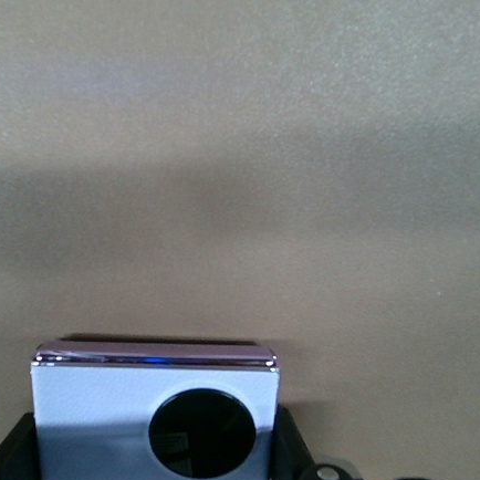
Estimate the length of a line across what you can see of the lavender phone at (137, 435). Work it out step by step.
True size ≈ 7.0 cm
Opposite edges: (38, 435), (270, 435)
Size in pixels = 270 − 38 = 232 px
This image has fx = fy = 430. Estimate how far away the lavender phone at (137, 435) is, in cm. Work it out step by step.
Distance from the camera = focal length × true size ÷ size in pixels = 430 × 7.0 ÷ 232 = 13.0 cm
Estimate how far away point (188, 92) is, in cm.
11.7
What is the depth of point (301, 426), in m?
0.145
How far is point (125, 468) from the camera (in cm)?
13.0
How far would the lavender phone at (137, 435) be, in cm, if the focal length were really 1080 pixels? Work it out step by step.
Distance from the camera = focal length × true size ÷ size in pixels = 1080 × 7.0 ÷ 232 = 32.6 cm
